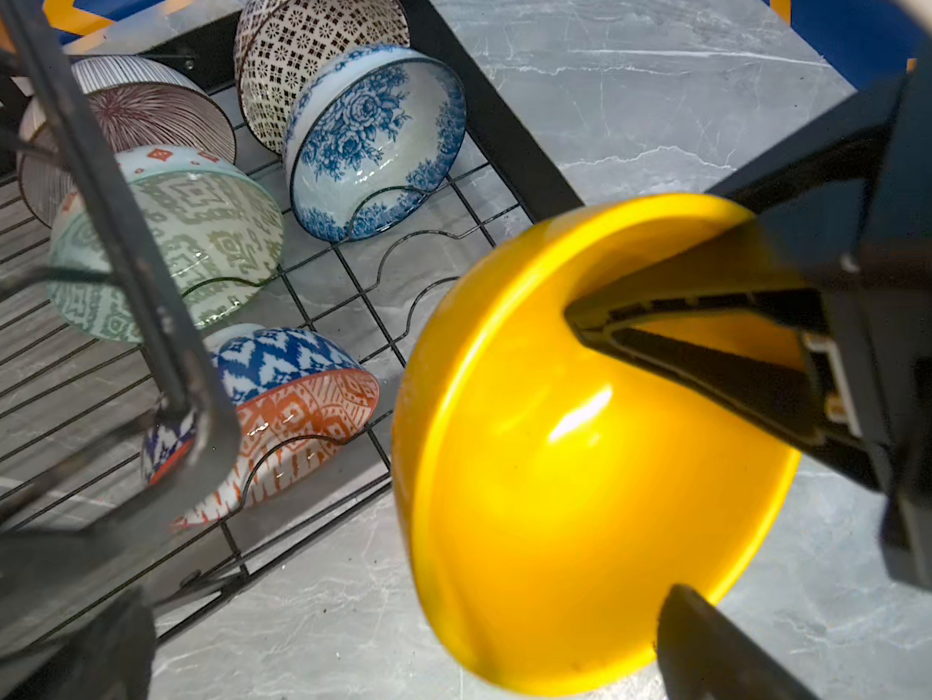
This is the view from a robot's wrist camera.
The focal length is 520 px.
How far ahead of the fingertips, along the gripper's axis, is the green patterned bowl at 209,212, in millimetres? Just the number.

249

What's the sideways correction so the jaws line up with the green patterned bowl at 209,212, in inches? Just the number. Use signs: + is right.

-4.7

